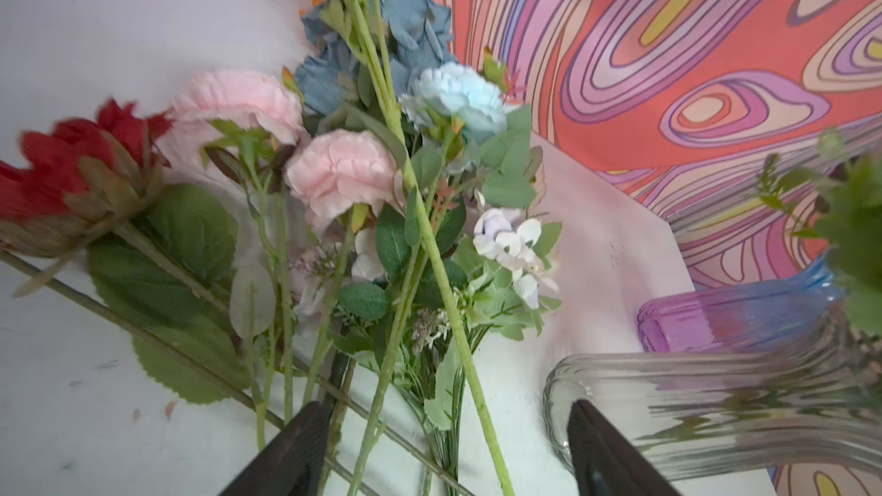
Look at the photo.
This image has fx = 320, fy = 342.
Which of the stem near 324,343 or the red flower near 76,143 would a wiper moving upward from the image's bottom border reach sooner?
the stem
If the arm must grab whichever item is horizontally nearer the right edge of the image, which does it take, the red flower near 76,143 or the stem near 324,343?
the stem
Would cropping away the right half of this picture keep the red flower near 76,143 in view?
yes
